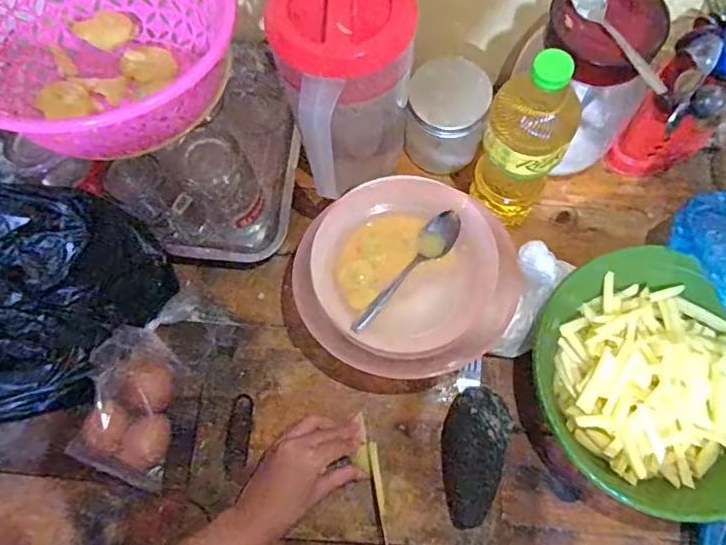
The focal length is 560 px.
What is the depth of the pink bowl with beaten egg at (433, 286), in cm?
58.6
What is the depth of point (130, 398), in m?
0.543
